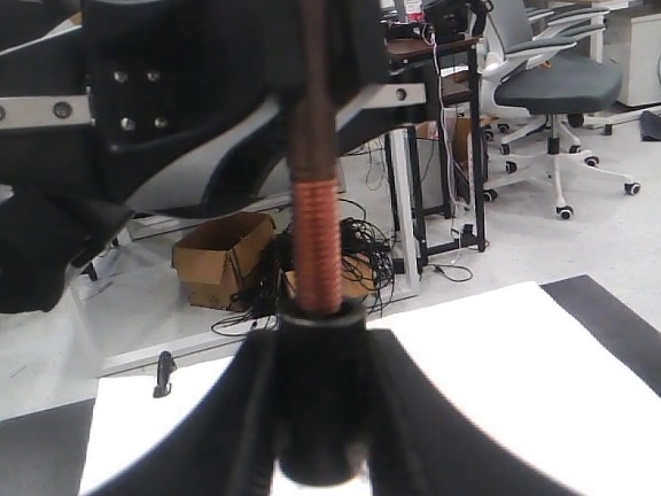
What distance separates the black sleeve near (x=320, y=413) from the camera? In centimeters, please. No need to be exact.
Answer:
About 11 centimeters
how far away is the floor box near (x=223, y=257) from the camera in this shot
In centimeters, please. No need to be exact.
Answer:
About 202 centimeters
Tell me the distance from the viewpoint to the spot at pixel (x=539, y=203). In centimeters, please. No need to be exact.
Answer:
About 245 centimeters
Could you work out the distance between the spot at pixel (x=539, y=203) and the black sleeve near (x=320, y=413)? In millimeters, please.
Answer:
About 2526 millimeters
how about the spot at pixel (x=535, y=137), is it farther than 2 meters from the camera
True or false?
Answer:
True
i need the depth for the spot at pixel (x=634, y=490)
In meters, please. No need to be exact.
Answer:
About 0.50 meters
